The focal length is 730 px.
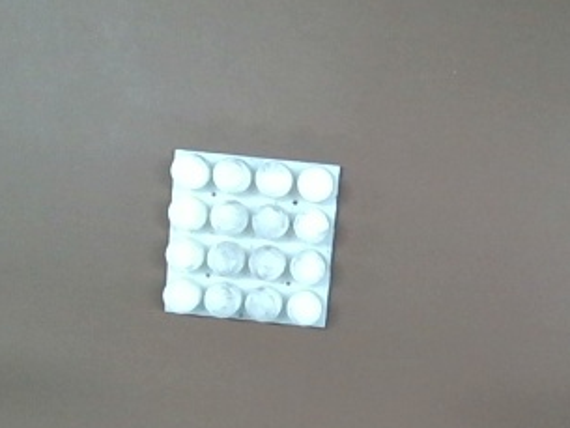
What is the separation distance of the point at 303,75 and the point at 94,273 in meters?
0.227

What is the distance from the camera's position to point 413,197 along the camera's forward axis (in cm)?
56.1

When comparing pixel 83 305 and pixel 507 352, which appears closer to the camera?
pixel 507 352

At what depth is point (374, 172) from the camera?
0.565 metres

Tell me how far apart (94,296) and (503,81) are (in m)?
0.362

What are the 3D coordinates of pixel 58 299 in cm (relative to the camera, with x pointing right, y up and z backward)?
(-17.9, -7.0, -59.8)

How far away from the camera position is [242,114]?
0.578 meters

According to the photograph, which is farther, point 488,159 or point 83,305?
point 83,305

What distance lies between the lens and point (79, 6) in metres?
0.594

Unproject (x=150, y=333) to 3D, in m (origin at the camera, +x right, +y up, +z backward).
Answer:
(-0.106, -0.097, -0.588)

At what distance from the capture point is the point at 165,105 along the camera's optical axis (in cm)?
58.6

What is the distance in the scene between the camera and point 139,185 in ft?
1.933

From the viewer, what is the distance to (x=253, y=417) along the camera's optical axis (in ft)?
1.894

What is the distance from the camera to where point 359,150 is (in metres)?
0.566

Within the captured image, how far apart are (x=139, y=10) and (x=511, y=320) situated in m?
0.373

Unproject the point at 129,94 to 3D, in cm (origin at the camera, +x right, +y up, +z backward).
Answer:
(-11.7, 9.0, -59.0)

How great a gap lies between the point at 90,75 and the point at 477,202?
314 millimetres

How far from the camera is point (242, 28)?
0.578 metres

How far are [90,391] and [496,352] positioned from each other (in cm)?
32.8

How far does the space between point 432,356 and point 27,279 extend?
32.8 centimetres
